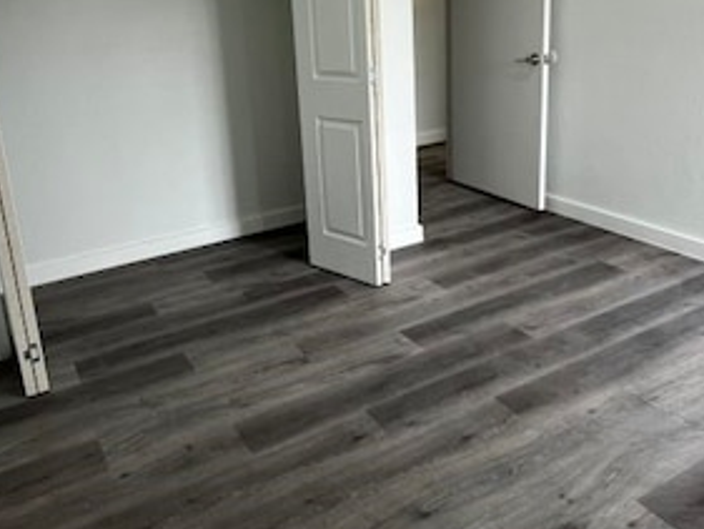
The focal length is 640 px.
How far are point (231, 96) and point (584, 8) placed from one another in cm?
215

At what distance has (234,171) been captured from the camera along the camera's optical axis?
394 centimetres

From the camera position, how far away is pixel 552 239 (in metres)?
3.86

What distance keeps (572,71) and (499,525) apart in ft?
9.17

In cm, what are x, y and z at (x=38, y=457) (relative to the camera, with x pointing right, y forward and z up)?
(-110, 229, -65)

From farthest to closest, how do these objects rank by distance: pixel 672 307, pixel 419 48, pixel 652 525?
pixel 419 48
pixel 672 307
pixel 652 525

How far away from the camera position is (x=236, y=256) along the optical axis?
12.5 ft

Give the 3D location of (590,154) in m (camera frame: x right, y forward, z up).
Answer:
(1.42, 3.92, 0.70)

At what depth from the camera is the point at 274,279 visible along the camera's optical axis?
11.5ft

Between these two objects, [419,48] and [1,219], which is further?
[419,48]

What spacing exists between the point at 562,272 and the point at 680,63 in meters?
1.23

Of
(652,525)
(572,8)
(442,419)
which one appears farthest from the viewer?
(572,8)

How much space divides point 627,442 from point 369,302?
129cm

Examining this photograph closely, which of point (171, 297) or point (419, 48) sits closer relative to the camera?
point (171, 297)

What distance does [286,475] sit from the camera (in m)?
2.21

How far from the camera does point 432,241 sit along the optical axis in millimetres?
3877

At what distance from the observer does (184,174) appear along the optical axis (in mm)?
3760

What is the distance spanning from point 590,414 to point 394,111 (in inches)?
72.1

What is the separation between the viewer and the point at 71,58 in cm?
318

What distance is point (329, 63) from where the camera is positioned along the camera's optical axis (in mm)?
3079

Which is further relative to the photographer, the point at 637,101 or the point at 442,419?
the point at 637,101

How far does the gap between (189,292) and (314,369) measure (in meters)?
1.01

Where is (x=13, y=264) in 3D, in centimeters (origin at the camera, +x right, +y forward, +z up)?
(-129, 236, 1)
